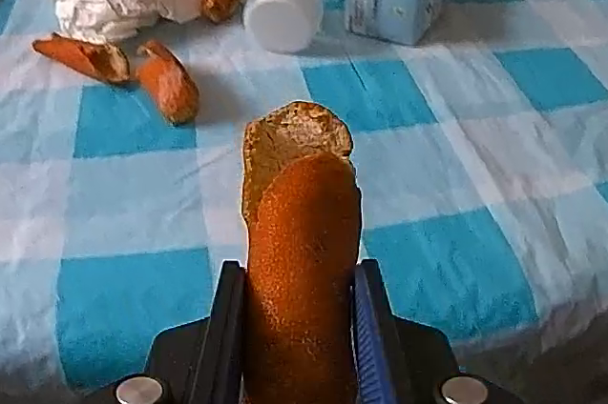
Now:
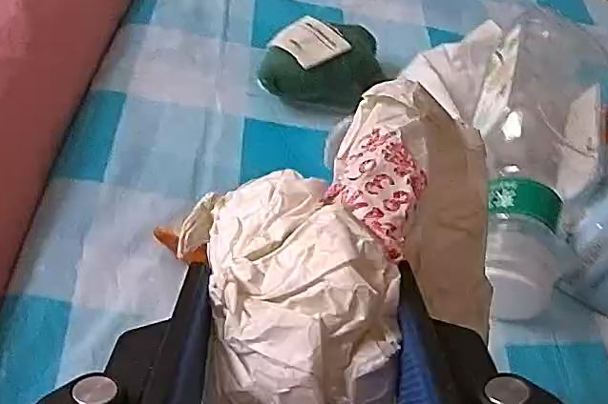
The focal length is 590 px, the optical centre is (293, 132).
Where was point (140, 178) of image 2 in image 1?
[28, 29]
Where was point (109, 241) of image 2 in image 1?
[6, 61]
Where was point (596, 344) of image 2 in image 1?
[393, 60]
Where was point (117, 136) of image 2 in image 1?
[13, 13]
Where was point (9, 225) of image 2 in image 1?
out of view
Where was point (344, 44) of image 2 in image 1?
out of view
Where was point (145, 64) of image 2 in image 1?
out of view
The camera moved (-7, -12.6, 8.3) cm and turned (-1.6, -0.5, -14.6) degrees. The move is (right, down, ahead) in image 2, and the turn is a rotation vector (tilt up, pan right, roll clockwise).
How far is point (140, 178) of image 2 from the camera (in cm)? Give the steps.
Same point in image 1: (28, 29)
Lens distortion: too large to triangulate
Depth ≈ 23.7 cm
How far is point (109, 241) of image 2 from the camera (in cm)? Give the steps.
Same point in image 1: (6, 61)
Lens distortion: too large to triangulate
Depth ≈ 21.2 cm
